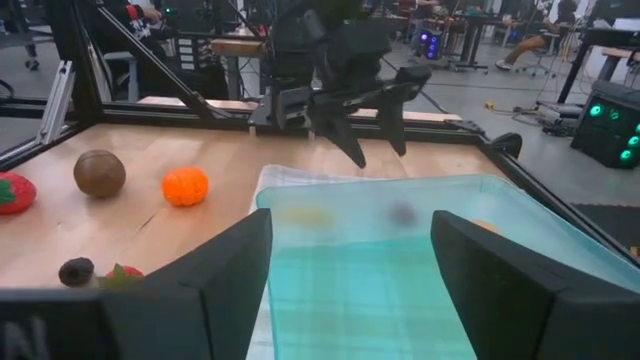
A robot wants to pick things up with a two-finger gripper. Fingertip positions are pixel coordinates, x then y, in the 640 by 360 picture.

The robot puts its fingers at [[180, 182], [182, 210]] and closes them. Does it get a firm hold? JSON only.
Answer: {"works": true}

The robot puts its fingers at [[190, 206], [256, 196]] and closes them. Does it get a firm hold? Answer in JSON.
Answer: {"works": false, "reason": "misses"}

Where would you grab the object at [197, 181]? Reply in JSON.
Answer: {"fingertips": [[152, 200], [219, 188]]}

